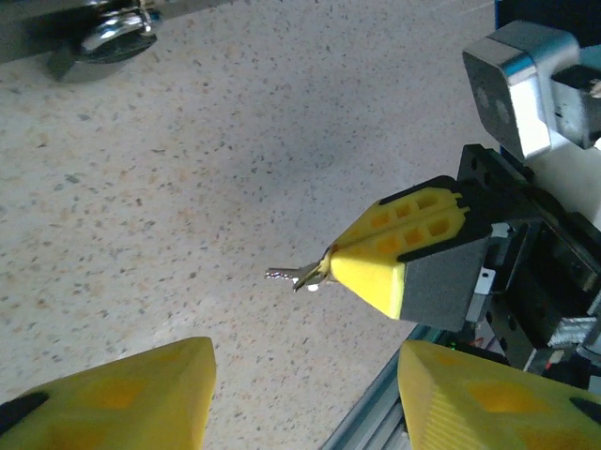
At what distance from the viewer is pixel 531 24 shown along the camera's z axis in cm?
13.0

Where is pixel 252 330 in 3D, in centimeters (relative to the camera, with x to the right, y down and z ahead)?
(-3.0, 6.7, 22.9)

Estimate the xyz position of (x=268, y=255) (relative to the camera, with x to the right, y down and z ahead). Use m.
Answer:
(-0.021, 0.020, 0.234)

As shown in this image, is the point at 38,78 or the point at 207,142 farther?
the point at 207,142

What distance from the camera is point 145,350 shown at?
0.588 feet

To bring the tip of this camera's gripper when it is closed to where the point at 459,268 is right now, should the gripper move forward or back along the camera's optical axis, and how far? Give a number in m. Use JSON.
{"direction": "forward", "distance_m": 0.059}

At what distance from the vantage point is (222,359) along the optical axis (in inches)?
8.43

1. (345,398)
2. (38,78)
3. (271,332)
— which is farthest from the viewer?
(345,398)

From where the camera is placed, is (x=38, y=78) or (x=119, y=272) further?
(x=119, y=272)

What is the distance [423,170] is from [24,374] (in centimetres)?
35.7

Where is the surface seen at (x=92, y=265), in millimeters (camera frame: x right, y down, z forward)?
(-91, 18, 159)

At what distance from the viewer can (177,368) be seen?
0.237 feet

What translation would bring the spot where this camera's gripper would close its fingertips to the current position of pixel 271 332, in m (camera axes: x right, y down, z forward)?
(-0.020, 0.037, 0.149)

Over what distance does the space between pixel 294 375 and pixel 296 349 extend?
0.02 meters

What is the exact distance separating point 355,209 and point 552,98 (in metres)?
0.18

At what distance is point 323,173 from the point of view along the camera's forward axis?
267mm

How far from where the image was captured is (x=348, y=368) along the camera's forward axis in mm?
312

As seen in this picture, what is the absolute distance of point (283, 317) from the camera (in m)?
0.25

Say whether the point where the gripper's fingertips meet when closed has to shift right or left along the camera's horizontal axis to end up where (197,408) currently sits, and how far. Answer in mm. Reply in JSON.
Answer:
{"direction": "left", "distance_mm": 24}

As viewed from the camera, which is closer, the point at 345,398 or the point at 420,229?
the point at 420,229

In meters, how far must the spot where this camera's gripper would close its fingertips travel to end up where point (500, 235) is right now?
0.10

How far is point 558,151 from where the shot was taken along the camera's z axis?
0.15 m

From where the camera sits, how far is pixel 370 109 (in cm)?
30.3

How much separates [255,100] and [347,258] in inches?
4.38

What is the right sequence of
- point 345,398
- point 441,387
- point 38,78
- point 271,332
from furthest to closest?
1. point 345,398
2. point 271,332
3. point 38,78
4. point 441,387

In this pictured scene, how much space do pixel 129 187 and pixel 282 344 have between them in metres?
0.15

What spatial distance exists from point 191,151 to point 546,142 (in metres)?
0.16
